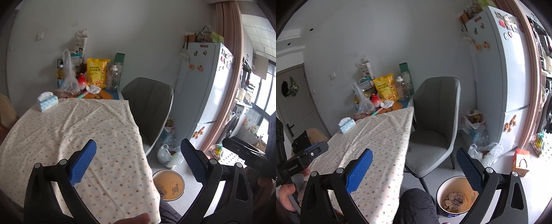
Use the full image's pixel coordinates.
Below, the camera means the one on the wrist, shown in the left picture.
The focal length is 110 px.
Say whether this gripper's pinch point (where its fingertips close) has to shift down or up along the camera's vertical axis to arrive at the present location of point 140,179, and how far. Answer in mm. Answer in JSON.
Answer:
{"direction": "down", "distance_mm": 168}

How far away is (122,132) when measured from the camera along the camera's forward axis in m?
0.453

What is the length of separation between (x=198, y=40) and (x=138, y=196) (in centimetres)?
137.2

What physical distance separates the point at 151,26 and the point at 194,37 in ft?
1.706

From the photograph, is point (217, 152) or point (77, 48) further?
point (217, 152)

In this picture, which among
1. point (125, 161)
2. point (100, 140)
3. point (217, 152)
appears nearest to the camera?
point (125, 161)

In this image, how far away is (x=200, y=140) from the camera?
118.1 cm

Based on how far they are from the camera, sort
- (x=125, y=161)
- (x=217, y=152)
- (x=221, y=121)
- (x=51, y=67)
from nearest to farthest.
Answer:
(x=125, y=161) < (x=51, y=67) < (x=221, y=121) < (x=217, y=152)

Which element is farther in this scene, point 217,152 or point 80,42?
point 217,152

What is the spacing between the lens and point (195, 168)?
2.86 inches

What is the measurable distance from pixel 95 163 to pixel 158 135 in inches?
22.70

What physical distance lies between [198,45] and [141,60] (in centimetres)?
69.0

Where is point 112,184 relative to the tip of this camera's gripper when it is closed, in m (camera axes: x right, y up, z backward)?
(-0.070, -0.169, -0.106)

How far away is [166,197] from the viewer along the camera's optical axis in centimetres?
59.4

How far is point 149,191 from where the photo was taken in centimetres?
22.9

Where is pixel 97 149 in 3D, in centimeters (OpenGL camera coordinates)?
(-14.3, -13.9, -33.8)

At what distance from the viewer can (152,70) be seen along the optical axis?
3.838ft

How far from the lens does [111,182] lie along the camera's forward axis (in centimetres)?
23.9

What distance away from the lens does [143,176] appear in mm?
276

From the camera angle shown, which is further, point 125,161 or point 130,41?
point 130,41

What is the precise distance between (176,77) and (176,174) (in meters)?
1.117

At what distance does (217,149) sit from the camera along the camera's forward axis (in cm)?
125.5

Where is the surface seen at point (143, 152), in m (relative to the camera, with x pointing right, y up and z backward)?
(0.019, -0.156, -0.370)

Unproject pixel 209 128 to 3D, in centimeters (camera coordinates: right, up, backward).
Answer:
(90.9, -22.8, -111.6)

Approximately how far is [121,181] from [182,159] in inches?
35.56

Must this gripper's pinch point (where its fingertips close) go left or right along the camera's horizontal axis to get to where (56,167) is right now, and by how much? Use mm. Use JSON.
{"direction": "left", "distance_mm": 63}

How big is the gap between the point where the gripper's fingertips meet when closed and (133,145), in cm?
27.9
